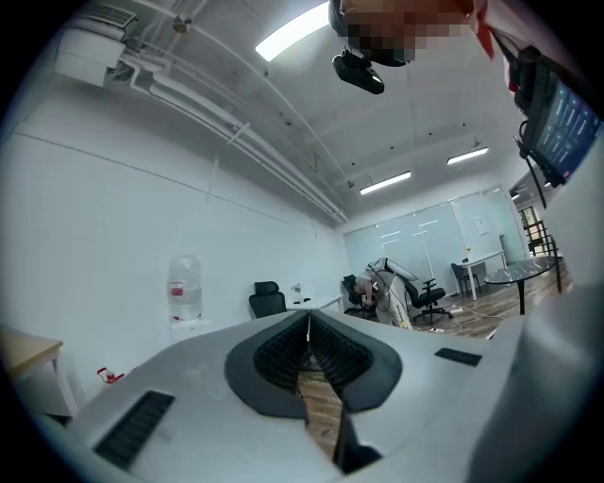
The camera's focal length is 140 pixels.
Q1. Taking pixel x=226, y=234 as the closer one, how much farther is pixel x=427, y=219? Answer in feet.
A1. 5.4

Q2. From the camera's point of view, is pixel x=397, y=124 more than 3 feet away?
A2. yes

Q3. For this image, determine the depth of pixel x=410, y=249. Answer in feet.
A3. 11.0

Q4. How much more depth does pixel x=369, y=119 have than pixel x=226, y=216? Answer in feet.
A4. 1.9

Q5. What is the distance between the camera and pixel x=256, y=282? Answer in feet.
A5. 5.5

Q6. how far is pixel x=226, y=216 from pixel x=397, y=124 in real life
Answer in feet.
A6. 11.9

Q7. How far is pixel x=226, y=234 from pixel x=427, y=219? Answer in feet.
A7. 14.8

